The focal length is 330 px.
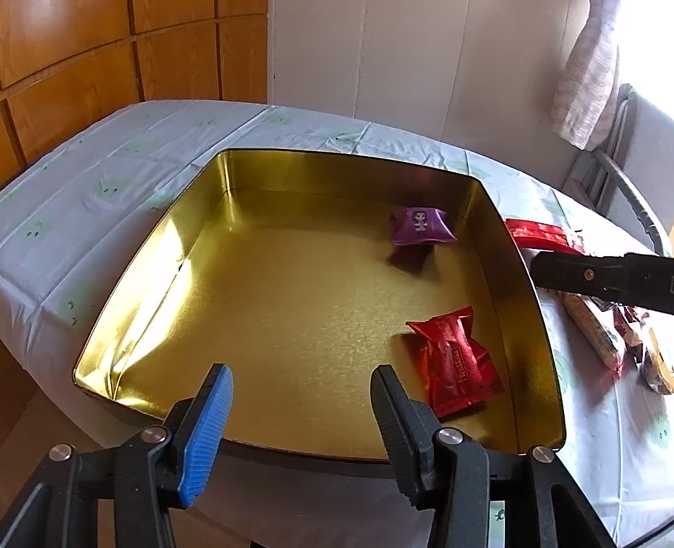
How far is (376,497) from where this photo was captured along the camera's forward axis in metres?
0.155

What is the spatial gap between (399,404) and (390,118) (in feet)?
4.641

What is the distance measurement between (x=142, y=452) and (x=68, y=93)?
30.84 inches

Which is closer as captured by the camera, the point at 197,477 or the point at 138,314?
the point at 197,477

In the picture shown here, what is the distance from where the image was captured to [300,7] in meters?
1.031

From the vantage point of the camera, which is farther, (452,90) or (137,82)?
(452,90)

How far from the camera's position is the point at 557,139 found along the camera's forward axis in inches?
42.29

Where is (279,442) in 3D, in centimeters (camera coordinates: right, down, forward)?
(-3.2, 9.8, 17.2)

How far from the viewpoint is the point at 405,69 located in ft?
3.691

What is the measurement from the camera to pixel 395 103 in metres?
1.241

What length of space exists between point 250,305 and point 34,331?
200 mm

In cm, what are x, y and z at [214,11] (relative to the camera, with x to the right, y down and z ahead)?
(-36.8, -87.5, 77.3)

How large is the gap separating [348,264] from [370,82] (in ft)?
4.029

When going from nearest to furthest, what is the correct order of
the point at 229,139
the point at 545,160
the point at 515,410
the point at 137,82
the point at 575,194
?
1. the point at 515,410
2. the point at 229,139
3. the point at 137,82
4. the point at 575,194
5. the point at 545,160

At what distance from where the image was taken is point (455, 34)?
95.7 centimetres

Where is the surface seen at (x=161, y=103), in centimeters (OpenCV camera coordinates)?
(-36.7, -37.6, 57.1)

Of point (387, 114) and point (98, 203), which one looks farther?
point (387, 114)

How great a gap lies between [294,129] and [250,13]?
0.970 m

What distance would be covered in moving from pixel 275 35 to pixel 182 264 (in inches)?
53.53

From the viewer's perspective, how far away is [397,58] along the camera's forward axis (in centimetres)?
110.4

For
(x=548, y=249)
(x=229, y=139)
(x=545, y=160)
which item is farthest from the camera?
(x=545, y=160)

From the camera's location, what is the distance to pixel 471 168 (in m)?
0.444

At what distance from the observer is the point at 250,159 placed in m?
0.321
